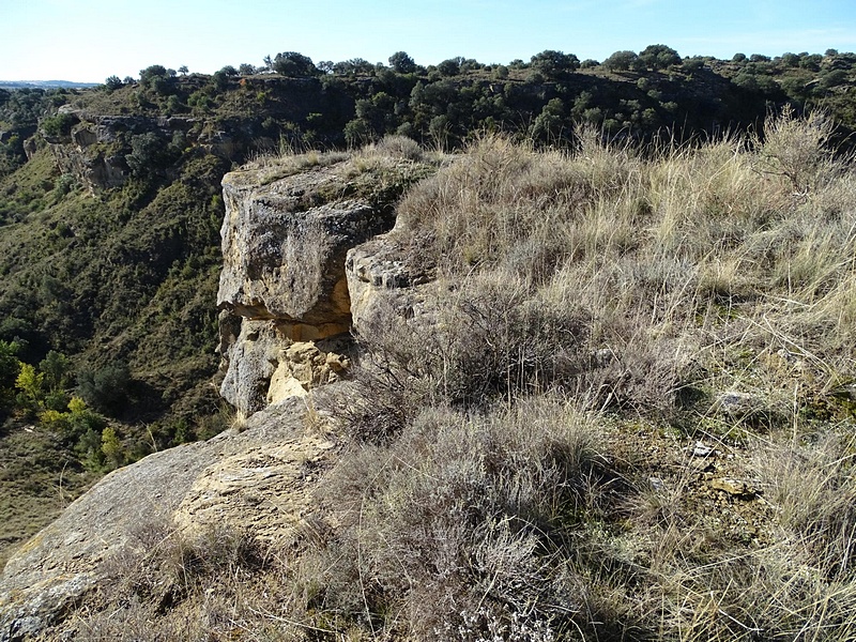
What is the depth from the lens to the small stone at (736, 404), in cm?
225.0
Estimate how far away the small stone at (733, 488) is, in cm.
190.4
